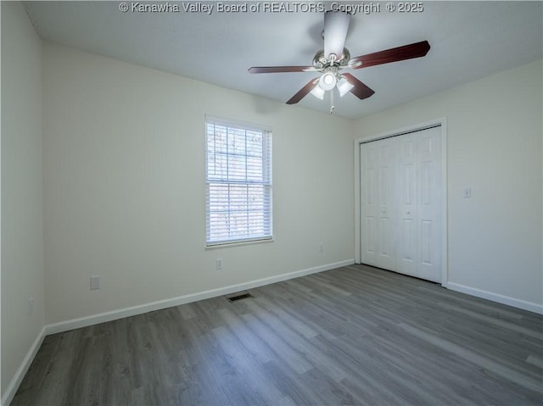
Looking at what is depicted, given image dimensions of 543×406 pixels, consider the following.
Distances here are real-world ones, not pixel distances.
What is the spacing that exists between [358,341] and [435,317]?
3.20ft

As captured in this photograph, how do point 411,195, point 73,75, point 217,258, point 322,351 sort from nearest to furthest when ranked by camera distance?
1. point 322,351
2. point 73,75
3. point 217,258
4. point 411,195

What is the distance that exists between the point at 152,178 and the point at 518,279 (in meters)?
4.05

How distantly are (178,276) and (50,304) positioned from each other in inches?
42.0

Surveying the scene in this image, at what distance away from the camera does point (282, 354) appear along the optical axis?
1.80m

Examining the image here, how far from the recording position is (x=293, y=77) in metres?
2.70

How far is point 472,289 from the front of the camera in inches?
113

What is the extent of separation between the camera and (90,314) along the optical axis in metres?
2.22

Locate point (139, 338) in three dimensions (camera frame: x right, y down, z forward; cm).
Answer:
(-112, 115, 201)

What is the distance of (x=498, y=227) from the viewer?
2680 millimetres

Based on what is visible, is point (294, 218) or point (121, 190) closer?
point (121, 190)

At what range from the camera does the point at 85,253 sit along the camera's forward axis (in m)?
2.21

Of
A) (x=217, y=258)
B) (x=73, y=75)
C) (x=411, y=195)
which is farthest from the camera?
(x=411, y=195)

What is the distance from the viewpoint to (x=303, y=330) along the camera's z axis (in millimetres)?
2123

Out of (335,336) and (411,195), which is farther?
(411,195)

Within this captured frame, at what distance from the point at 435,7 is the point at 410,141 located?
2063 mm

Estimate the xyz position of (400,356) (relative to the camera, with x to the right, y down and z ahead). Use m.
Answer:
(0.96, 1.14, 1.77)

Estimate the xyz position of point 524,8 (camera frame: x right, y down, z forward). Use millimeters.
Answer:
(1849, -1419, 1736)

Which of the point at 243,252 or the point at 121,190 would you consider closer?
the point at 121,190

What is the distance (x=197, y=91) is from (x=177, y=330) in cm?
253

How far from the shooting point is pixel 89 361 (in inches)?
67.9

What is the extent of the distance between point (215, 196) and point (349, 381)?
221 cm

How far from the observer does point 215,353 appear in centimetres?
181
